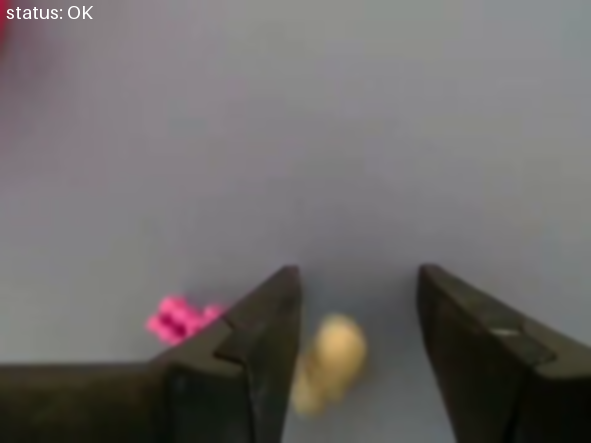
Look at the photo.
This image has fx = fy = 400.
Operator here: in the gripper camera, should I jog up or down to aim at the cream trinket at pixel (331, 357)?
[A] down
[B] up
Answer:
A
